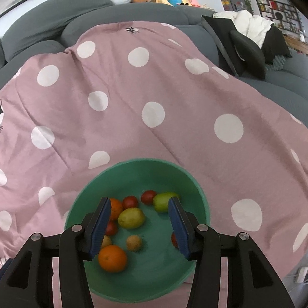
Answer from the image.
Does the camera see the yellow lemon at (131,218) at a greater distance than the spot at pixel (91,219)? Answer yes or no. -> Yes.
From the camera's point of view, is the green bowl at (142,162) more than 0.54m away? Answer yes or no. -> No.
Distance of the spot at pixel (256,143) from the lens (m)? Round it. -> 0.25
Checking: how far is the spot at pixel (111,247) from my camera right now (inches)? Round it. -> 7
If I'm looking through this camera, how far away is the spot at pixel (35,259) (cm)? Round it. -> 4
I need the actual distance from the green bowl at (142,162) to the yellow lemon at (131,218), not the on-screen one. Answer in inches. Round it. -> 4
